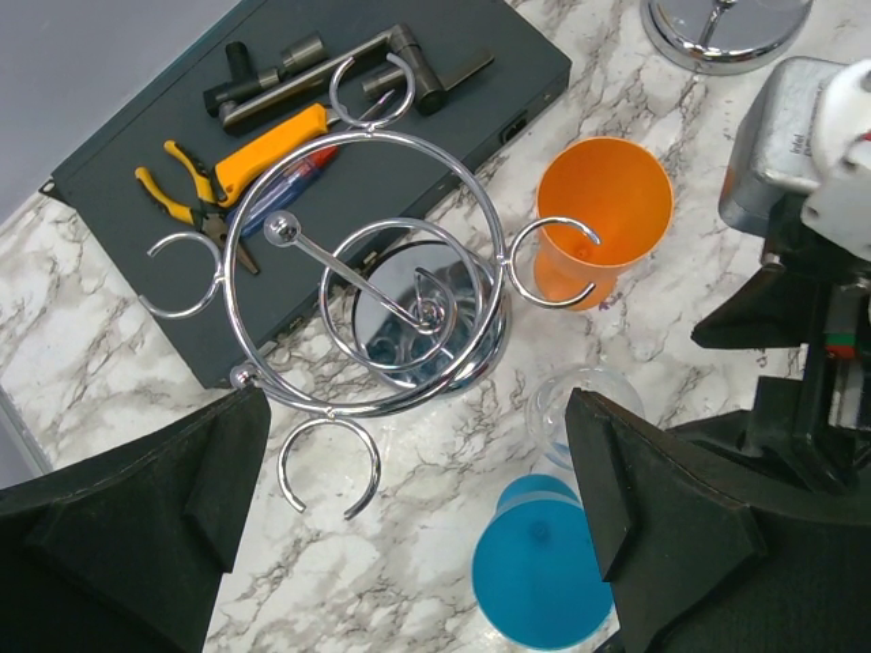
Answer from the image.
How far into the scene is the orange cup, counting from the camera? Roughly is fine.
37 cm
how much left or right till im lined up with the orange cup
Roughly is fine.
right: 12 cm
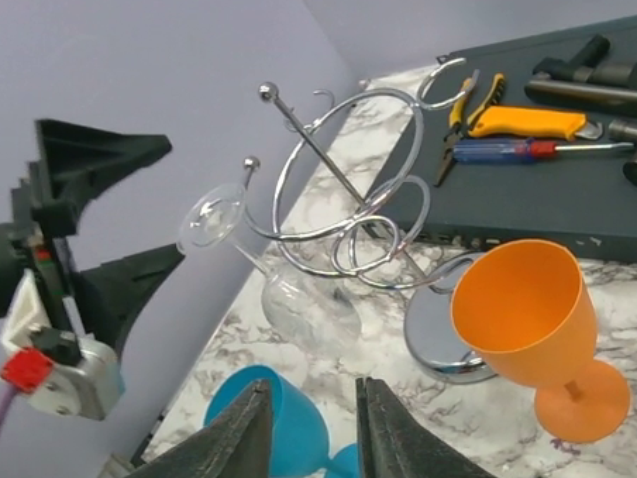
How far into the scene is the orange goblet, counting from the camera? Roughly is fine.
40 cm
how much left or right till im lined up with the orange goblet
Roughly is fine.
right: 14 cm
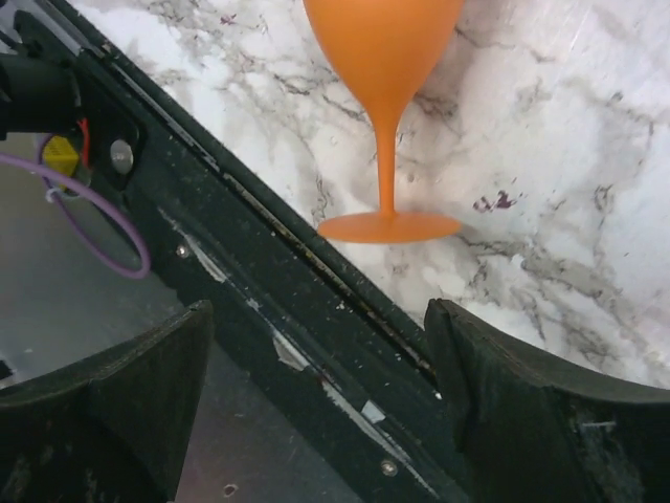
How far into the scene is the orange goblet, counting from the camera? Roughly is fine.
17 cm
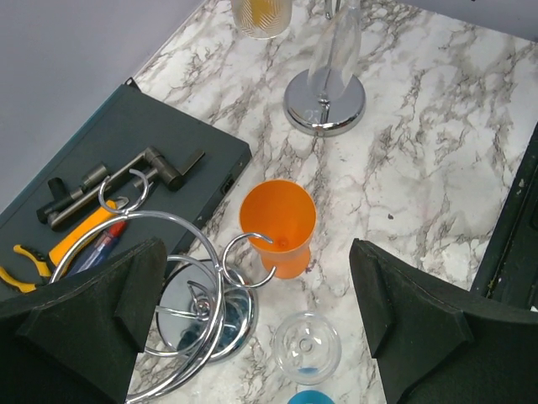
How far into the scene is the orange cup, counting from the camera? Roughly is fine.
41 cm
